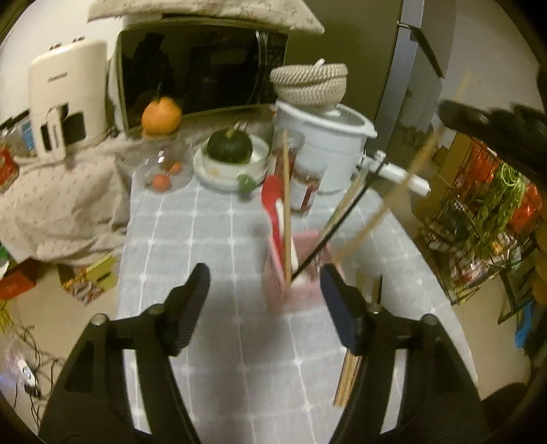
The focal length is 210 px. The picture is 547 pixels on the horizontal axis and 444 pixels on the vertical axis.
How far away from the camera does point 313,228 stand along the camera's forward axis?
403 mm

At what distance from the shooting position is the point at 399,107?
1.467 feet

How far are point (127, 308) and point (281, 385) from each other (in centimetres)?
23.7

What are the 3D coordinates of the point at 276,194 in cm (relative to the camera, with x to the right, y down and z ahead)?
(1.3, -2.3, 23.4)

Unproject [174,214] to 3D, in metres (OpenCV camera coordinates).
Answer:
(-0.171, -0.001, 0.377)

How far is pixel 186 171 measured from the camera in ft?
1.435

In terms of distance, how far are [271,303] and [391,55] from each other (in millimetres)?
680

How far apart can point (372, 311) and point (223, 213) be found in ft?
1.151

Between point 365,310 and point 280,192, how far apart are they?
177 mm

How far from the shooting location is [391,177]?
436 millimetres

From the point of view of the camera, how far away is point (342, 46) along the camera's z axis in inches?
19.12

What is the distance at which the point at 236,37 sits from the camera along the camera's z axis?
0.365 m

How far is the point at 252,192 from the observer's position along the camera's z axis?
0.453m

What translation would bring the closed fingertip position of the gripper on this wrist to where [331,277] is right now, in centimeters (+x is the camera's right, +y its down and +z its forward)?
(3.4, -0.3, -3.1)

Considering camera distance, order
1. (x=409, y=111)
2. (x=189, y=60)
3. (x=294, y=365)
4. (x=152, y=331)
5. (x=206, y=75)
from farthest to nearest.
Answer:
(x=409, y=111) → (x=206, y=75) → (x=189, y=60) → (x=294, y=365) → (x=152, y=331)

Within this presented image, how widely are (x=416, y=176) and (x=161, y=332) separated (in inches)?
22.36

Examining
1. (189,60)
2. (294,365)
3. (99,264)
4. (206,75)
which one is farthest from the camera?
(99,264)

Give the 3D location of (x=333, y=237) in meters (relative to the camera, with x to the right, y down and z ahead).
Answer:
(0.135, 0.043, 0.392)

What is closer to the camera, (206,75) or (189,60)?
(189,60)

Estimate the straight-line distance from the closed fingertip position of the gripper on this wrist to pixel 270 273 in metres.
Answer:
0.128

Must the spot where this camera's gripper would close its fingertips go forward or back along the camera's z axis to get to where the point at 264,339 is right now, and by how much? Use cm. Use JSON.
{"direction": "forward", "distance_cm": 11.3}

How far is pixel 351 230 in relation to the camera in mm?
411

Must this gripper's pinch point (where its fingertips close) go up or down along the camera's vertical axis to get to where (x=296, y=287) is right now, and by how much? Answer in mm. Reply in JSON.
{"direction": "down", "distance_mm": 39}

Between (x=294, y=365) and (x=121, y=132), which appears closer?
(x=294, y=365)

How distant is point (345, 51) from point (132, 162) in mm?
710

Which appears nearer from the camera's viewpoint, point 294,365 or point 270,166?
point 294,365

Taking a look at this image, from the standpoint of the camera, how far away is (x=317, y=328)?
0.262m
